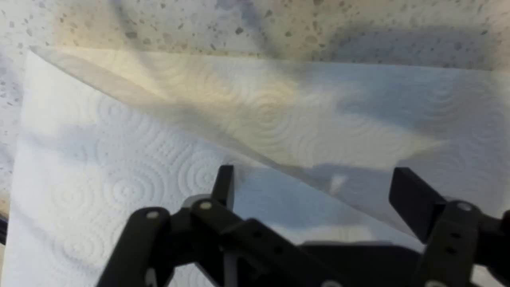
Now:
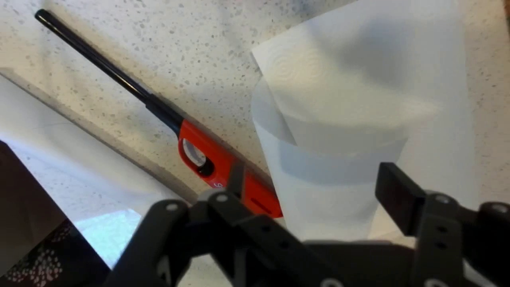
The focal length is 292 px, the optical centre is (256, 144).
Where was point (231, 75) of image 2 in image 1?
hidden
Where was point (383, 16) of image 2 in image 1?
[407, 152]
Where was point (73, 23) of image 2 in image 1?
out of view
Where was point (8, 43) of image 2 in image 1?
out of view
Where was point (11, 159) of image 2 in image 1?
out of view
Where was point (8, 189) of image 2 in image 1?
out of view
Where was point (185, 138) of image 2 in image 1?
out of view
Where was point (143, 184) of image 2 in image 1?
out of view
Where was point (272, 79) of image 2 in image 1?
hidden
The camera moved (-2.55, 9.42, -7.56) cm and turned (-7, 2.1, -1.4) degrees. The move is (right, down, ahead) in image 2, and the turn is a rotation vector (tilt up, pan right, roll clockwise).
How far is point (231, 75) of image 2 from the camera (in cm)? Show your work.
In image 1: hidden, so can't triangulate
Depth by eye ≈ 27.0 cm
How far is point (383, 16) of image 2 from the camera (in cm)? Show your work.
In image 1: (407, 152)
Lens distortion: small
Corrected for the turn = (407, 152) rotated by (7, -2.1, 1.4) degrees = (394, 120)
Disparity in y = 120 - 16 = 104 px
Pixels from centre = 120 - 144 = -24 px
Depth = (focal length · move down - pixels from centre · move ahead) / disparity = (292 · 9.42 - (-24) · (-7.56)) / 104 = (2750.64 - 181.44) / 104 = 2569.2 / 104 = 24.7 cm
